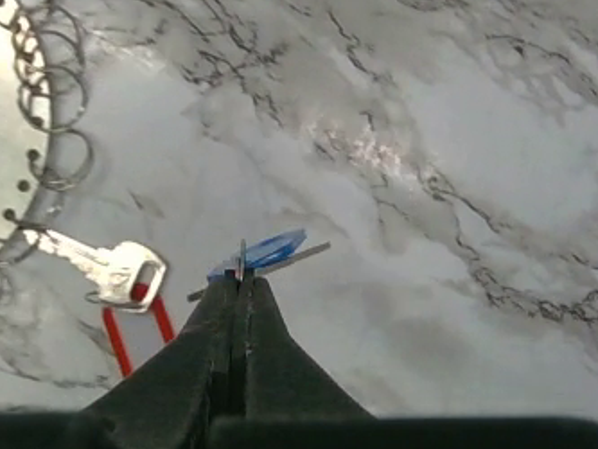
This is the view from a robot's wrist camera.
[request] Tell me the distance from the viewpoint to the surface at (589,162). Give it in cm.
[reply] 25.2 centimetres
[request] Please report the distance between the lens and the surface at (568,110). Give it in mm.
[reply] 251 millimetres
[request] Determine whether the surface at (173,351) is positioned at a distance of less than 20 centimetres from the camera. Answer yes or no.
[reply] yes
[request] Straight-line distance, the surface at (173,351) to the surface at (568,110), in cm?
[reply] 19.5 centimetres
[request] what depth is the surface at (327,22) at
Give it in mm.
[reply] 247 millimetres
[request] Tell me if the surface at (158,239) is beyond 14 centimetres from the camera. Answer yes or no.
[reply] yes
